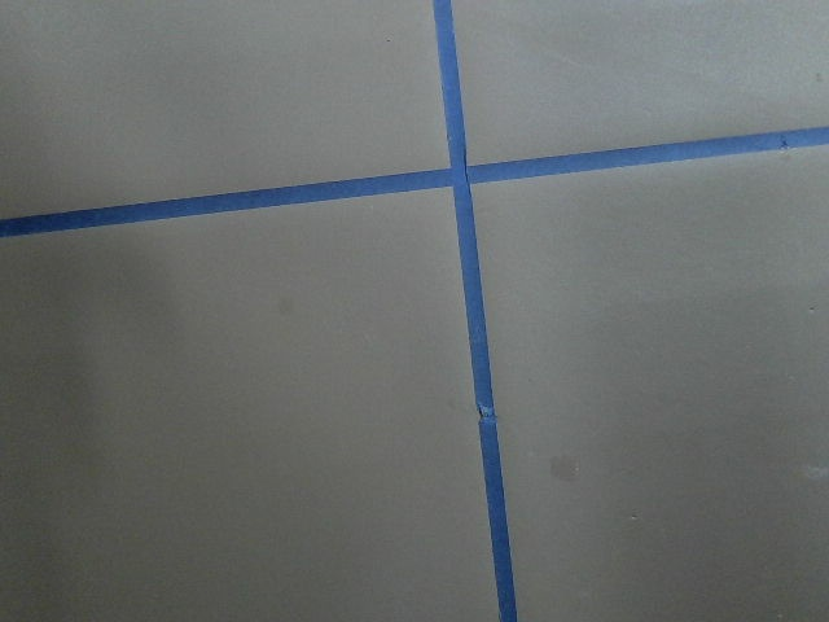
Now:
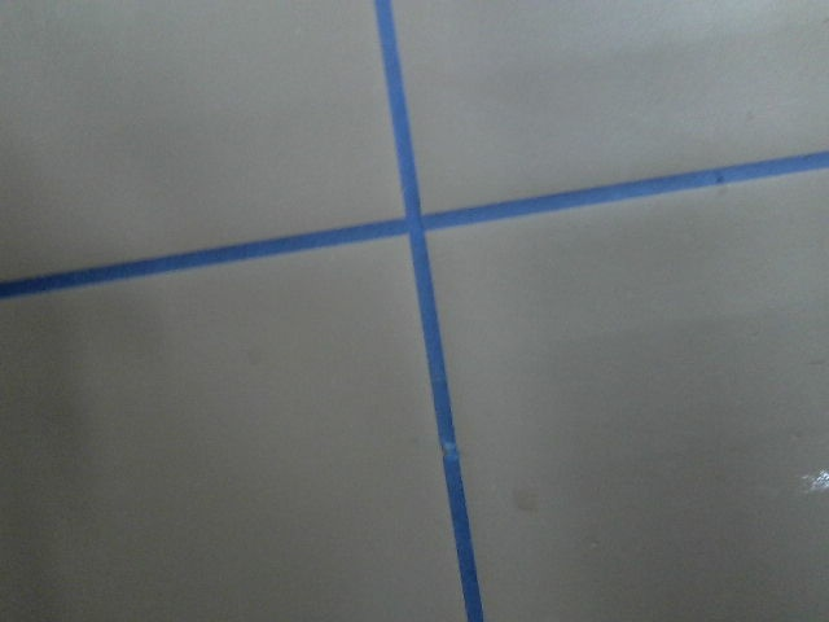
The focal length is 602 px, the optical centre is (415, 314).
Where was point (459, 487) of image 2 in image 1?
[494, 453]
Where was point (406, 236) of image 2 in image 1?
[450, 188]
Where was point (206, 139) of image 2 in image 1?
[243, 75]
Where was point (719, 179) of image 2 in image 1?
[783, 143]
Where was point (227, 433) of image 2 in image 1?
[254, 387]
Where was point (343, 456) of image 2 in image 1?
[375, 416]
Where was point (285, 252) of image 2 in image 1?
[322, 199]
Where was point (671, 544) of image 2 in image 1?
[711, 521]
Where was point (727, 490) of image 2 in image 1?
[772, 467]
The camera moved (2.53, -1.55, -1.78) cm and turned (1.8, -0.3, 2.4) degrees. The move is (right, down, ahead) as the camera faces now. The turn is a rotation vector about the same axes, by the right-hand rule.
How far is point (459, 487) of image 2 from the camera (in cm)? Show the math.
Same point in image 1: (494, 453)
Lens distortion: small
With the camera's turn undone = (494, 453) rotated by (-1.8, 0.3, -2.4) degrees = (504, 470)
Disparity in x = 504 - 459 = 45 px
Pixels from centre = 504 - 415 = 89 px
Depth = (focal length * move right - pixels from centre * move ahead) / disparity = (602 * 2.53 - 89 * (-1.78)) / 45 = (1523.06 - (-158.42)) / 45 = 1681.48 / 45 = 37.4 cm
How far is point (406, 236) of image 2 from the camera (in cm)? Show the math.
Same point in image 1: (450, 188)
Lens distortion: small
With the camera's turn undone = (450, 188) rotated by (-1.8, 0.3, -2.4) degrees = (448, 206)
Disparity in x = 448 - 406 = 42 px
Pixels from centre = 448 - 415 = 33 px
Depth = (focal length * move right - pixels from centre * move ahead) / disparity = (602 * 2.53 - 33 * (-1.78)) / 42 = (1523.06 - (-58.74)) / 42 = 1581.8 / 42 = 37.7 cm
